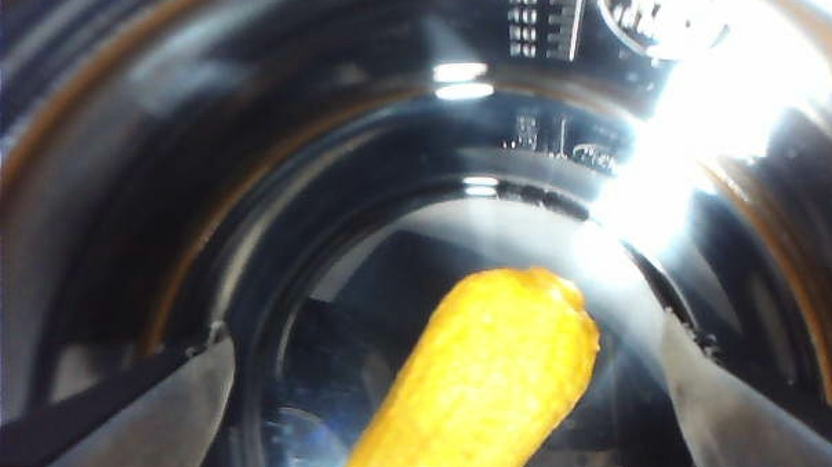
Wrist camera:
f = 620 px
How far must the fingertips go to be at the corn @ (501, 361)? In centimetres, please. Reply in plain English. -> Roughly 1.2 centimeters.
